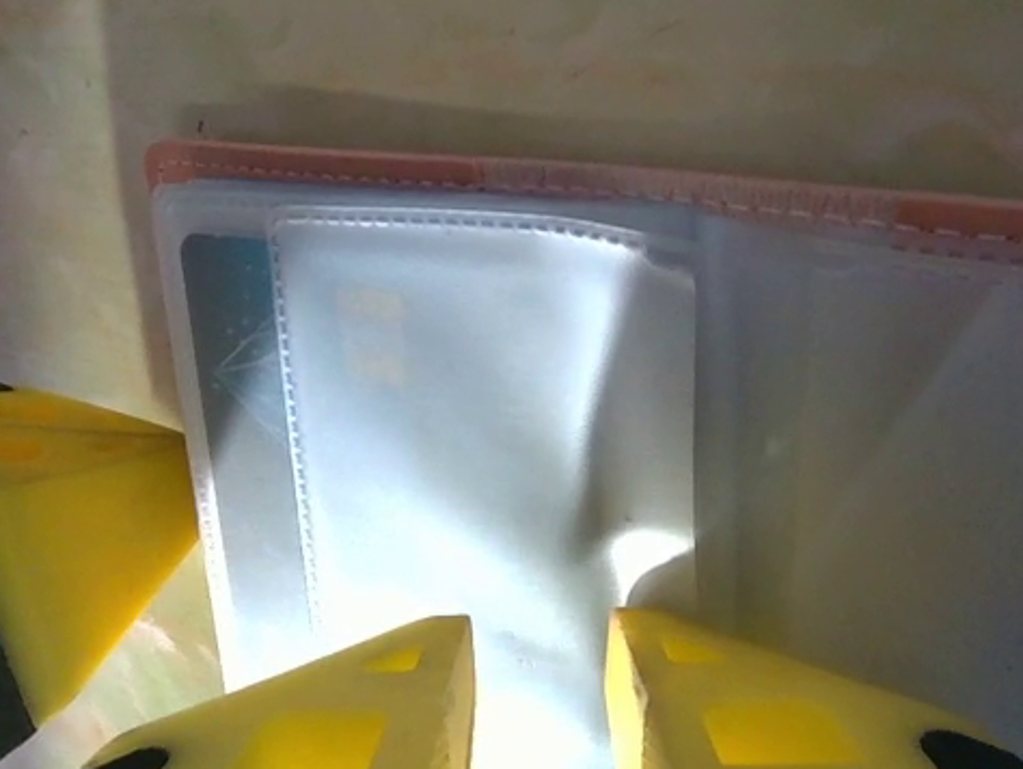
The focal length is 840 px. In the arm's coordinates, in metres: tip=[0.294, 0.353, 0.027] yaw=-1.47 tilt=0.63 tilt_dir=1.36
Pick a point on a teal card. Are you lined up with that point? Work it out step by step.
Teal card: pixel (236, 353)
Going straight down, the gripper lands at: (584, 614)
Offset right in the image: about -0.049 m
Offset up in the image: about 0.028 m
Image right, in the arm's axes = (cos(yaw), sin(yaw)) = (cos(-1.47), sin(-1.47)) = (0.101, -0.995)
Image up, in the arm's axes = (-sin(yaw), cos(yaw)) = (0.995, 0.101)
Move = offset right * image right + offset up * image up = -0.049 * (0.101, -0.995) + 0.028 * (0.995, 0.101) = (0.023, 0.052) m
Target = tip + move = (0.294, 0.353) + (0.023, 0.052) = (0.317, 0.405) m
Length of the move = sqrt(0.023^2 + 0.052^2) = 0.057 m
Lined up (within 0.02 m)? 0.057 >= 0.02, so no
